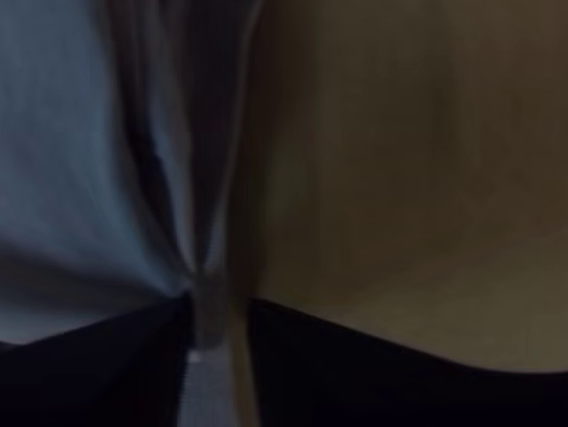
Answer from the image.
the surface at x=558, y=173 depth value (cm): 12.9
the surface at x=123, y=136/the surface at x=401, y=342 closer to camera: surface at x=123, y=136
distance camera to the surface at x=421, y=244 (cm): 12.4
proximity winner the surface at x=421, y=87 vs the surface at x=44, y=243: surface at x=44, y=243
distance from camera to the surface at x=143, y=10 (cm): 8.8
